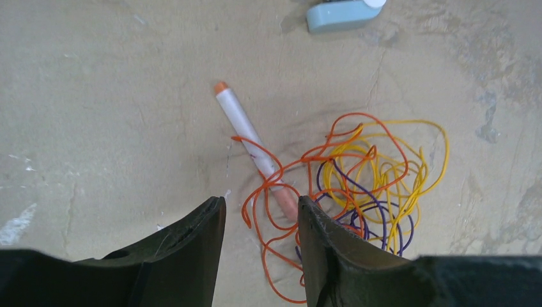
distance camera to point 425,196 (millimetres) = 275
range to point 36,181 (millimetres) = 176
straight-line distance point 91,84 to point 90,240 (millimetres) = 107
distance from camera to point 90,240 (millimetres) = 186
